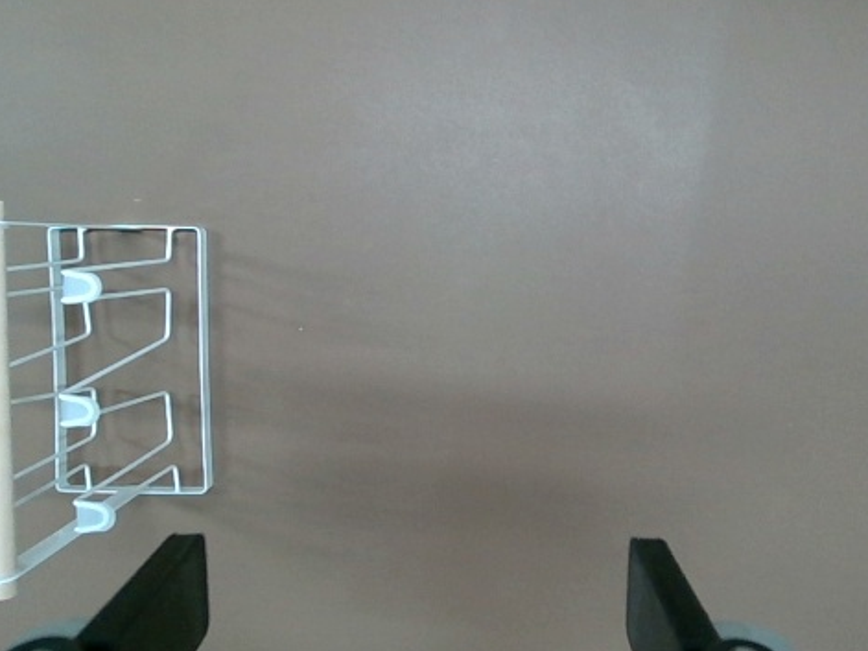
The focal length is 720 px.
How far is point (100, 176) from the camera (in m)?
0.598
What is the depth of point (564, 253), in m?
0.586
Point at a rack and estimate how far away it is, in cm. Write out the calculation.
Pixel: (118, 375)
Endpoints: (53, 224), (59, 550)
Size in pixels = √((59 − 53)² + (550 − 224)²) = 326 px
Physical size ≈ 26.4 cm
Distance from the camera = focal length × physical size / size in pixels = 720 × 26.4 / 326 = 58.3 cm
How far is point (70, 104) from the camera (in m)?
0.594
